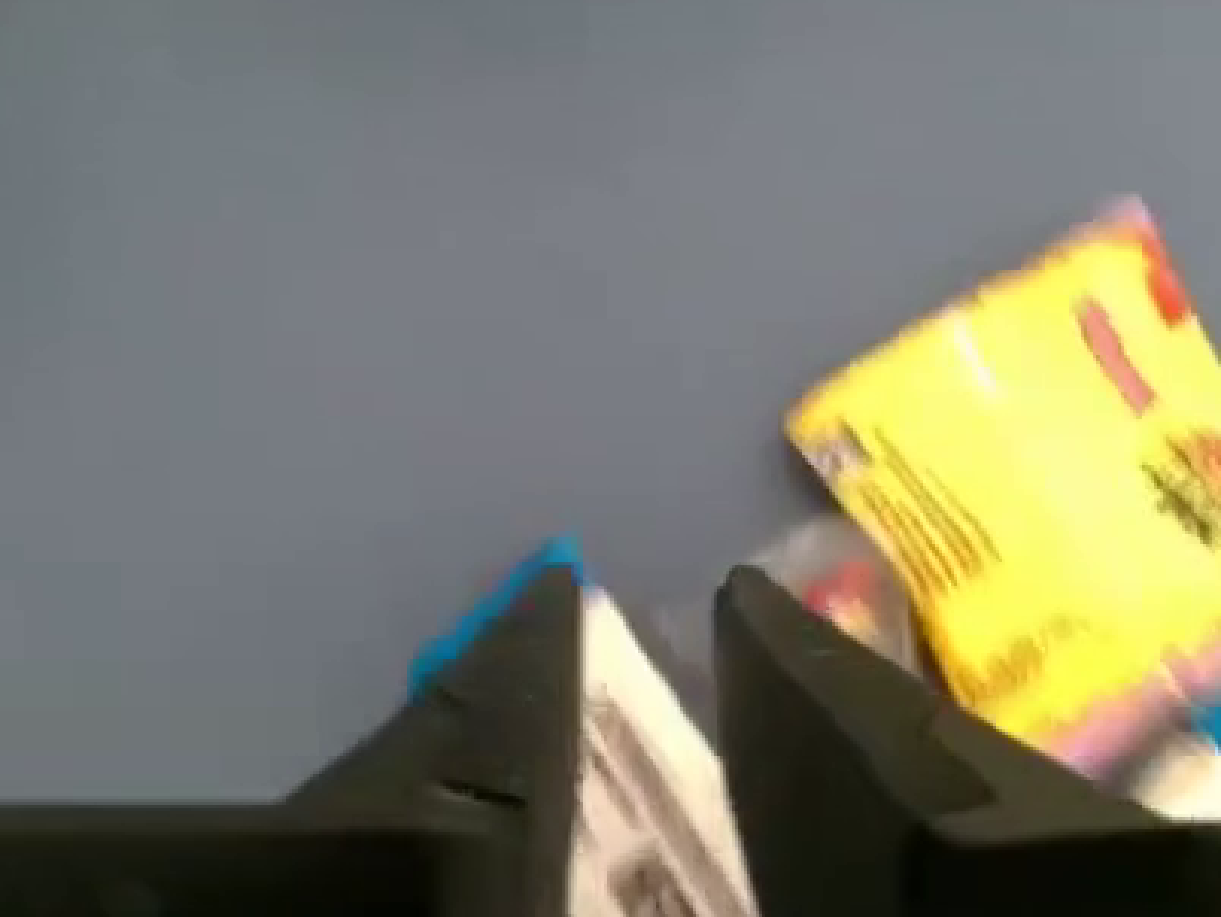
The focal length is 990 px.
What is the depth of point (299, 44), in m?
0.18
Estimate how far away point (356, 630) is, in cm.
15.3
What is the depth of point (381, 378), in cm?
16.5
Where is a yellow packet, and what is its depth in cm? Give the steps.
Location: (1034, 444)
Edge pixels: (955, 304), (1203, 693)
Apparent size = sqrt((1203 - 955)^2 + (693 - 304)^2) = 461 px
Real size: about 7.7 cm
Depth = focal length * real size / apparent size = 990 * 7.7 / 461 = 16.5 cm
